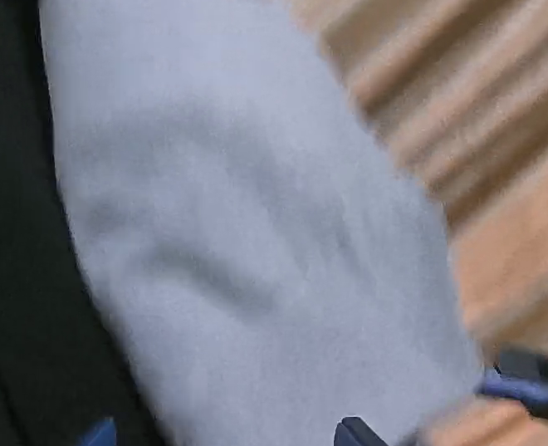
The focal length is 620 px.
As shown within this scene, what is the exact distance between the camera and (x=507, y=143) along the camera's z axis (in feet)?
3.449

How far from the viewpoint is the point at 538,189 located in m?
1.030

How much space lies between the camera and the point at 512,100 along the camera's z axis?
103.5 cm

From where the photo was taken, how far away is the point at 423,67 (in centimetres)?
111.1

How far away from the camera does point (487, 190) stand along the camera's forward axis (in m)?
1.072

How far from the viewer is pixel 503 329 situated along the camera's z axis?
106.6 cm

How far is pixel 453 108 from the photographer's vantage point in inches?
42.55

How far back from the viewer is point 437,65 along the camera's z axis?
1.099 metres

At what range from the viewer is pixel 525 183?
3.410 feet
